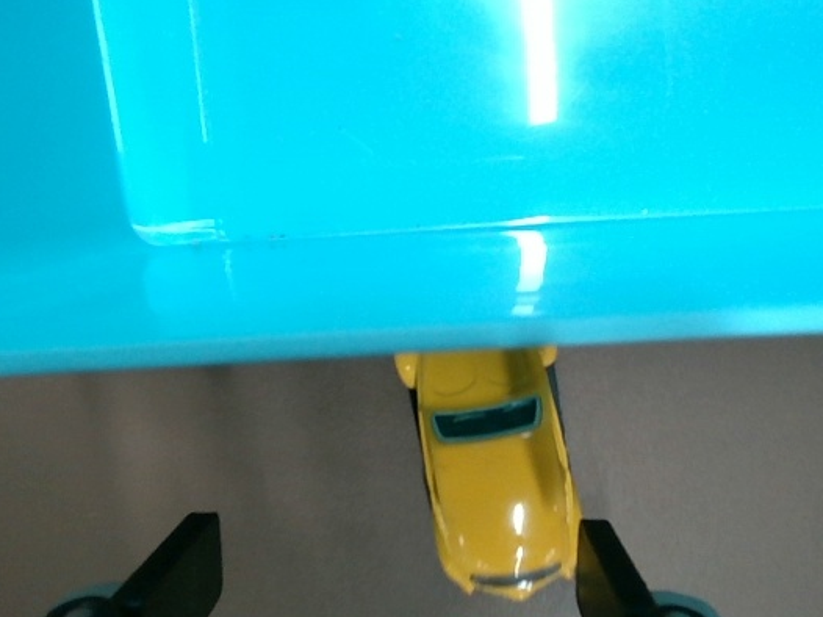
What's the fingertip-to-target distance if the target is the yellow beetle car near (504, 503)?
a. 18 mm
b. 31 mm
b

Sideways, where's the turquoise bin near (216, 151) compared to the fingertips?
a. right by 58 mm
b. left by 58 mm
b

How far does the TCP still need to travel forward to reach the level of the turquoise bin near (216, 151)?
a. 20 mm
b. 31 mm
b

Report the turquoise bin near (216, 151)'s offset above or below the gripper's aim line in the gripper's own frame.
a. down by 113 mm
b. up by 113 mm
b

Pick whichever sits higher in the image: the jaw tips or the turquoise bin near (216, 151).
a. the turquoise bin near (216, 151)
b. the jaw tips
a

